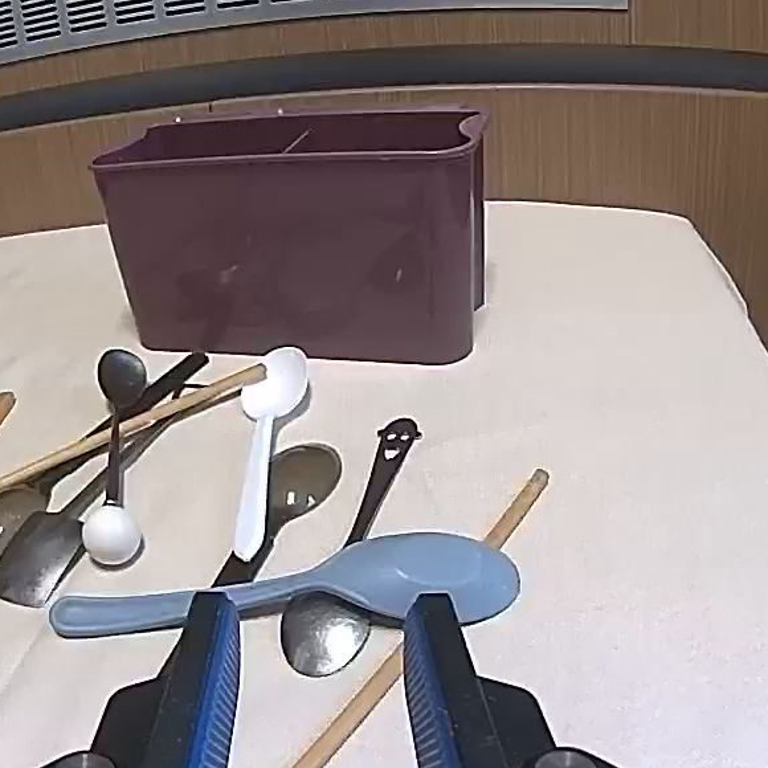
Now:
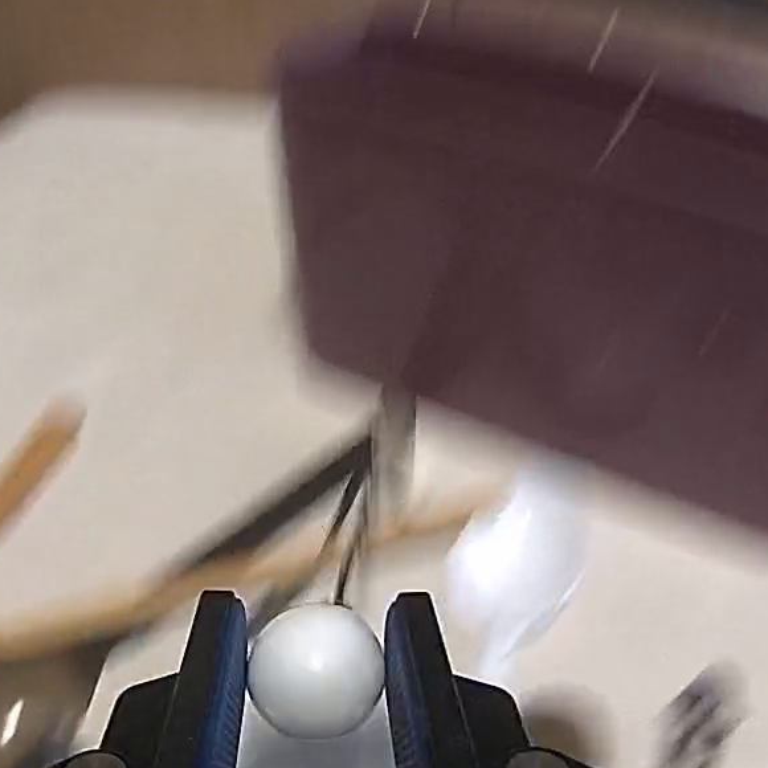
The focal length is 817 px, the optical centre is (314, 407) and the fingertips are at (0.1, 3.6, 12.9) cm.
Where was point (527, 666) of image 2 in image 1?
[282, 438]
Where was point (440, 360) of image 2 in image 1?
[225, 323]
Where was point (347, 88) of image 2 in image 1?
[132, 160]
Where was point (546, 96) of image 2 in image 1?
[255, 146]
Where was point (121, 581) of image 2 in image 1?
[55, 453]
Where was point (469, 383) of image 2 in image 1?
[246, 330]
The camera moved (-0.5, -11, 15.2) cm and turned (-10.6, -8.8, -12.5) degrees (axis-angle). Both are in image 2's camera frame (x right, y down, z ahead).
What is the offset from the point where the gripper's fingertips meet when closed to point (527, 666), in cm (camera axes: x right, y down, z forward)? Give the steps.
In image 1: (282, 438)
Lens distortion: significant, but it mostly cancels in the depth
Corrected for the turn = (282, 438) rotated by (10.6, 8.8, 12.5) degrees = (418, 293)
Parallax in y = 293 − 666 = -373 px
Pixels from centre = 293 − 407 = -114 px
Depth = (focal length × move down − pixels from centre × move ahead) / parallax = (817 × (-11) − (-114) × 15.2) / (-373) = (-8987 − (-1732.8)) / (-373) = -7254.2 / (-373) = 19.4 cm
Right of the camera ≈ 5.4 cm
Down from the camera ≈ 6.6 cm
From the fingertips = (right, down, depth) − fingertips = (5.4, 6.6, 19.4) − (0.1, 3.6, 12.9) = (5.3, 3.0, 6.5) cm
Between the fingers? no
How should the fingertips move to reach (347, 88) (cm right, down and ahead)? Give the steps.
In image 1: (132, 160)
Lens distortion: significant, but it mostly cancels in the depth
Corrected for the turn = (132, 160) rotated by (10.6, 8.8, 12.5) degrees = (328, -33)
Parallax in y = -33 − 88 = -121 px
Pixels from centre = -33 − 407 = -440 px
Depth = (focal length × move down − pixels from centre × move ahead) / parallax = (817 × (-11) − (-440) × 15.2) / (-121) = (-8987 − (-6688)) / (-121) = -2299 / (-121) = 19.0 cm
Right of the camera ≈ 0.8 cm
Down from the camera ≈ -7.9 cm
From the fingertips = (right, down, depth) − fingertips = (0.8, -7.9, 19.0) − (0.1, 3.6, 12.9) = (0.7, -11.5, 6.1) cm
Between the fingers? no
